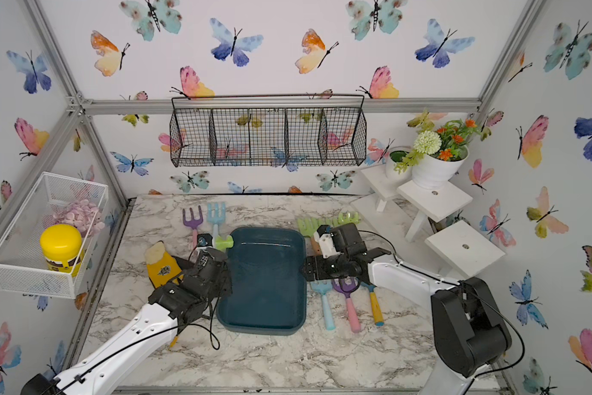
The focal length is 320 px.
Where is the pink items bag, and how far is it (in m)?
(84, 214), 0.704 m
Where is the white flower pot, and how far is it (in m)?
(434, 172), 0.890 m
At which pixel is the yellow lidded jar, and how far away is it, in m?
(61, 243), 0.643 m
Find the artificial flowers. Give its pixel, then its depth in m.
(448, 142), 0.841 m
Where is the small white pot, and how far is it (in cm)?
(397, 152), 106.3 cm
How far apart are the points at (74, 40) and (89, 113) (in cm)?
18.8
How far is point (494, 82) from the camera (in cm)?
88.5
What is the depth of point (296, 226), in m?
1.16
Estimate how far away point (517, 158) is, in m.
0.84
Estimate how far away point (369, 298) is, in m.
0.97
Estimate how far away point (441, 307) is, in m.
0.49
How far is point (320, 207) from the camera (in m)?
1.23
